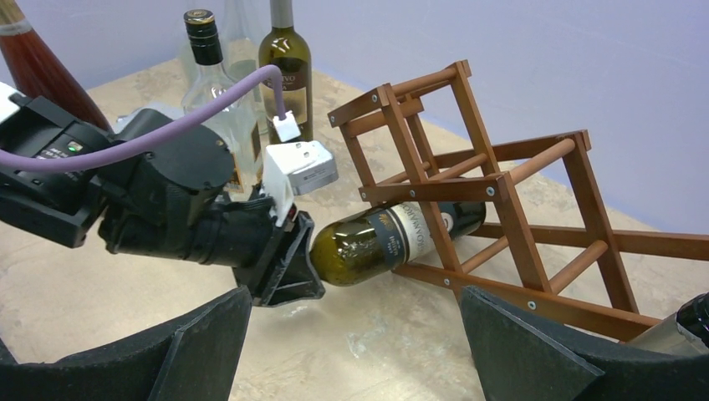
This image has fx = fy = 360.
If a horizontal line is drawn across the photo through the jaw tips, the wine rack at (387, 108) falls above it.
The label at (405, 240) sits 9.8 inches from the gripper's fingertips.
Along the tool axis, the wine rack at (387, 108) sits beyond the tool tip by 9.4 inches.
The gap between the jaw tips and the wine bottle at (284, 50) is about 17.1 inches.
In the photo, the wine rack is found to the right of the gripper.
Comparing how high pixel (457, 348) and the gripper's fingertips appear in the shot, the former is lower.
